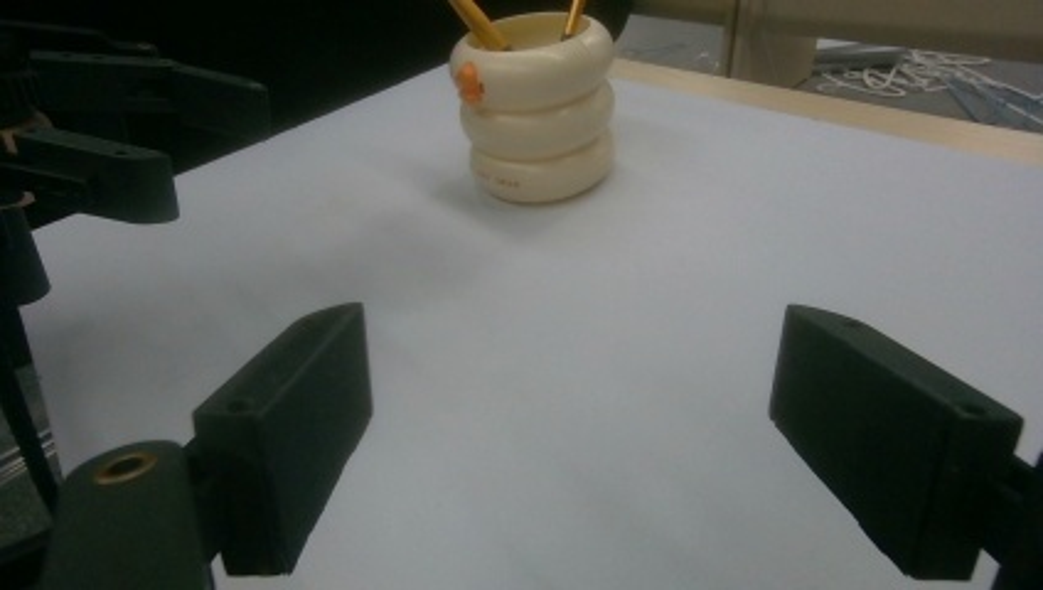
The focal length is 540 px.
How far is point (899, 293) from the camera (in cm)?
25.9
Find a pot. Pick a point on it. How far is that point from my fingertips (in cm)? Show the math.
Where the fingertips would meet: at (563, 326), depth ≈ 11.2 cm
Pot: at (535, 104), depth ≈ 31.1 cm
Ahead = object depth - fingertip depth = 31.1 - 11.2 = 19.9 cm
Right of the fingertips ≈ -0.1 cm
Down from the fingertips ≈ -11.8 cm
Straight-line distance = √(ahead² + right² + down²) = √(19.9² + (-0.1)² + (-11.8)²) = 23.1 cm
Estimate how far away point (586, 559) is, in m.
0.186
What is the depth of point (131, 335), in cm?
31.1
